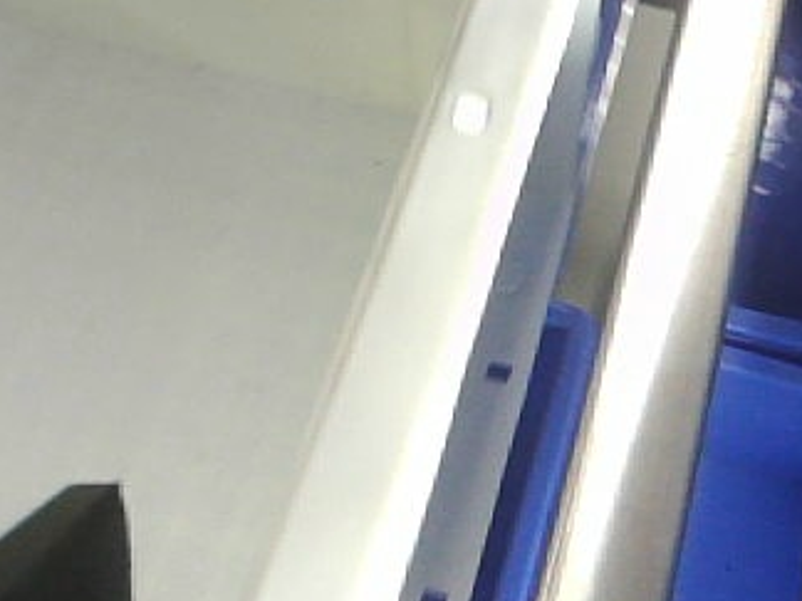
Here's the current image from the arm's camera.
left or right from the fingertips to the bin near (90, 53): Left
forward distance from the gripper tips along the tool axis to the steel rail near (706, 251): 28.7 cm
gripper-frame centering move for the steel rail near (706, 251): Right 7.1 cm and down 8.6 cm
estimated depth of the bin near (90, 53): 43.6 cm
